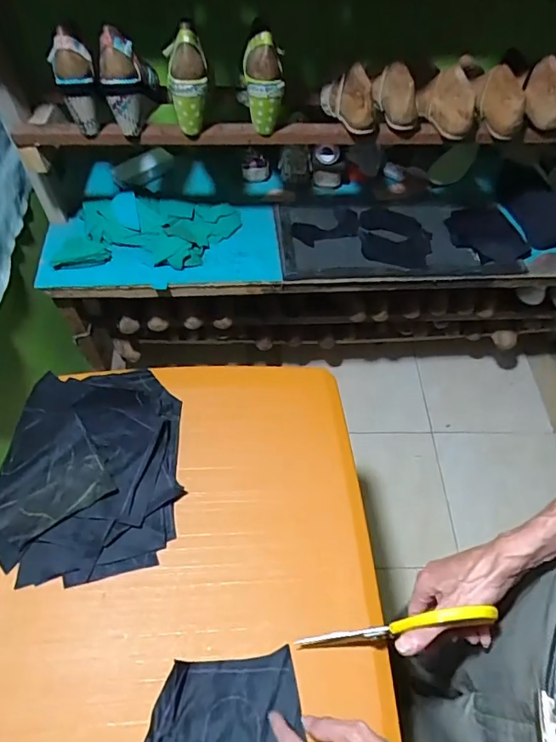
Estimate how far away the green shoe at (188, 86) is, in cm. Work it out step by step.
Edges: (181, 20), (196, 137)
Physical size across the line of sight ~ 19.5 cm
Size in pixels = sqrt((196 - 181)**2 + (137 - 20)**2) = 118 px
Focal length ~ 470 px
Distance = focal length * physical size / size in pixels = 470 * 19.5 / 118 = 77.7 cm
